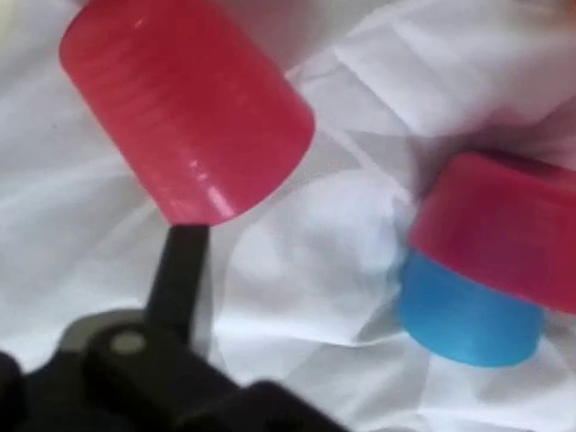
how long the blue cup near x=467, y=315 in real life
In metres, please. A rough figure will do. 0.07 m
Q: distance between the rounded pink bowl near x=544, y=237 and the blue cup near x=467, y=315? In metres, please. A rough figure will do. 0.05 m
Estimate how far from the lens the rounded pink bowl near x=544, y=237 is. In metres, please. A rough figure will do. 0.37 m
